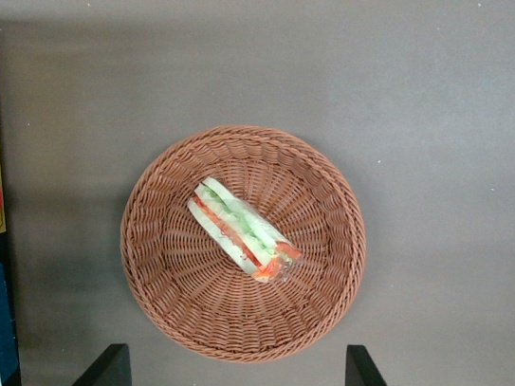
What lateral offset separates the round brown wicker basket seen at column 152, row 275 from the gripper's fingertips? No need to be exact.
Left by 5 inches

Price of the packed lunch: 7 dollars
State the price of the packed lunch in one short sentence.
The packed lunch costs 7 dollars.

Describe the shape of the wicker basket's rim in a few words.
Round, like a circle

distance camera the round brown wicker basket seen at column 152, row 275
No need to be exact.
18 inches

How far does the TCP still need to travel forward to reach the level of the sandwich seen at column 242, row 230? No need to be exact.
9 inches

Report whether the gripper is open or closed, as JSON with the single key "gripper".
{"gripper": "open"}

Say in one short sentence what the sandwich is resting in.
The sandwich is in a brown wicker basket.

